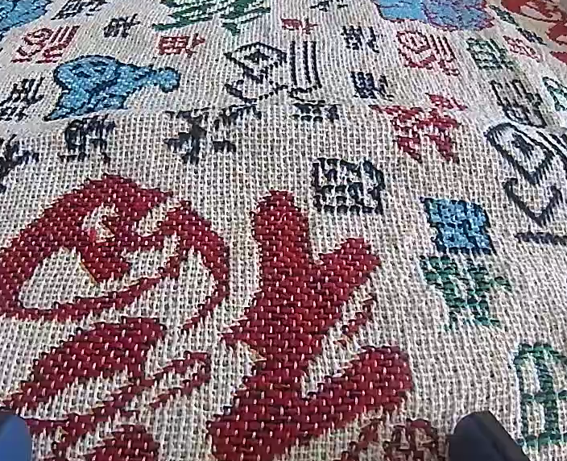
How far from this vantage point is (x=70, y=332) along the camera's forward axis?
11.9cm

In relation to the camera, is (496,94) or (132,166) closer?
(132,166)

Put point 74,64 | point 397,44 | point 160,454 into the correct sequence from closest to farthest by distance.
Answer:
1. point 160,454
2. point 74,64
3. point 397,44

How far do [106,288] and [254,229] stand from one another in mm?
46

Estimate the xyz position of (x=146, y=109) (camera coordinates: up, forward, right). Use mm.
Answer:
(47, 182, -52)

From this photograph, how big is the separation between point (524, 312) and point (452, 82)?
12.2 centimetres

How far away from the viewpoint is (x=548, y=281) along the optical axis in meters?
0.140

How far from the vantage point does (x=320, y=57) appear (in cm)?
21.4

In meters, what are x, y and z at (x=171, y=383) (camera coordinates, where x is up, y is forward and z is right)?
(-0.037, 0.113, -0.027)

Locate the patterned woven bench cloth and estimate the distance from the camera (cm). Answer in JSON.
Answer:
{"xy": [231, 243], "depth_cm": 14.2}

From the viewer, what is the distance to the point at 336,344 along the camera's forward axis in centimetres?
12.3

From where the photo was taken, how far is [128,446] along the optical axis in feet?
0.333

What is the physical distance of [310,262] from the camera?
140mm

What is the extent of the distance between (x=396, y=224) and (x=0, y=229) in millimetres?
126

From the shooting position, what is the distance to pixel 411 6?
0.267 meters

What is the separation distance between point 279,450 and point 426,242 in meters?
0.078

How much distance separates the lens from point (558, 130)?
0.191 meters

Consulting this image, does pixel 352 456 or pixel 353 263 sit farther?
pixel 353 263
